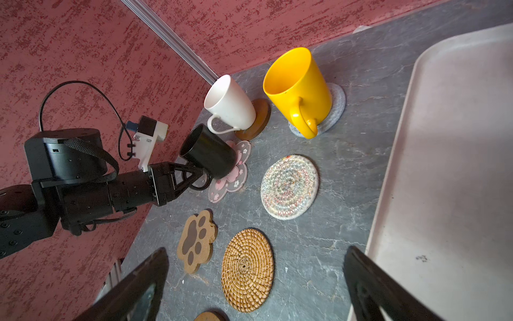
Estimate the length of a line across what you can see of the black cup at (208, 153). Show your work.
Real size ≈ 7.2 cm
Edge pixels: (199, 167), (220, 138)
Apparent size = √((220 − 199)² + (167 − 138)²) = 36 px
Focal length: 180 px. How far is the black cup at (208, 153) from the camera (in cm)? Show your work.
Distance from the camera = focal length × real size / apparent size = 180 × 7.2 / 36 = 36.0 cm
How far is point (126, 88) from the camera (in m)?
0.591
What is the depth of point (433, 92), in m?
0.222
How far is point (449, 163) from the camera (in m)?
0.186
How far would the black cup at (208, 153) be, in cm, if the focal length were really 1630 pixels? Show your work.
Distance from the camera = focal length × real size / apparent size = 1630 × 7.2 / 36 = 326.0 cm
